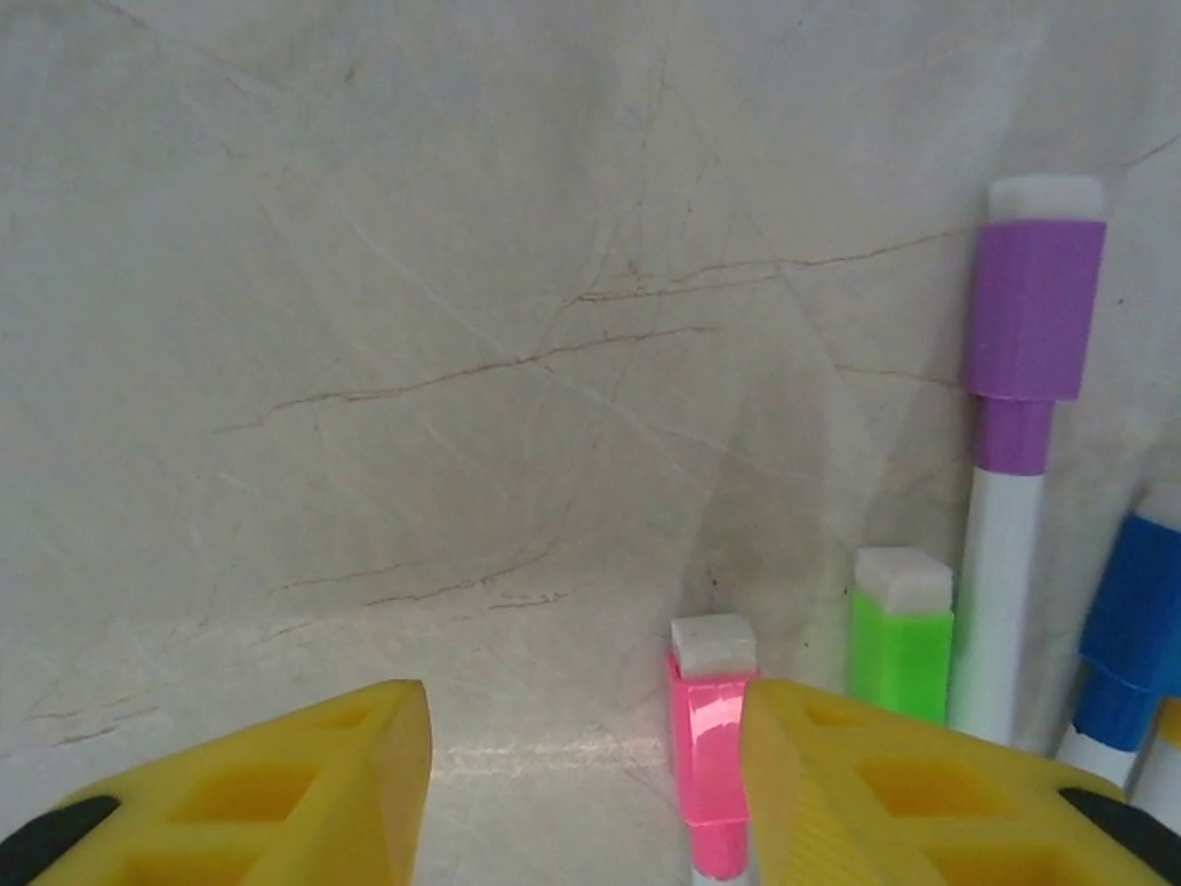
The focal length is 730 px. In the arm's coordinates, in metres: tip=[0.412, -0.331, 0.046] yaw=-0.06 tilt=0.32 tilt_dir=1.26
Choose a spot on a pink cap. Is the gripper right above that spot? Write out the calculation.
Pink cap: at (711, 741)
Where the gripper would land: (574, 651)
Offset right in the picture ≈ 0.019 m
Offset up in the picture ≈ -0.010 m
Picture right, in the arm's axes = (cos(yaw), sin(yaw)) = (cos(-0.06), sin(-0.06)) = (0.998, -0.060)
Picture up, in the arm's axes = (-sin(yaw), cos(yaw)) = (0.060, 0.998)
Move = offset right × picture right + offset up × picture up = 0.019 × (0.998, -0.060) + (-0.010) × (0.060, 0.998) = (0.018, -0.011) m
Goal = tip + move = (0.412, -0.331) + (0.018, -0.011) = (0.430, -0.342) m
Distance to move = √(0.018² + (-0.011)²) = 0.021 m
Lined up (within 0.02 m)? 0.021 ≥ 0.02, so no
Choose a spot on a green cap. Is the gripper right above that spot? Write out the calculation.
Green cap: at (901, 639)
Where the gripper would land: (574, 651)
Offset right in the picture ≈ 0.046 m
Offset up in the picture ≈ 0.006 m
Picture right, in the arm's axes = (cos(yaw), sin(yaw)) = (cos(-0.06), sin(-0.06)) = (0.998, -0.060)
Picture up, in the arm's axes = (-sin(yaw), cos(yaw)) = (0.060, 0.998)
Move = offset right × picture right + offset up × picture up = 0.046 × (0.998, -0.060) + 0.006 × (0.060, 0.998) = (0.046, 0.003) m
Goal = tip + move = (0.412, -0.331) + (0.046, 0.003) = (0.458, -0.328) m
Distance to move = √(0.046² + 0.003²) = 0.046 m
Lined up (within 0.02 m)? 0.046 ≥ 0.02, so no
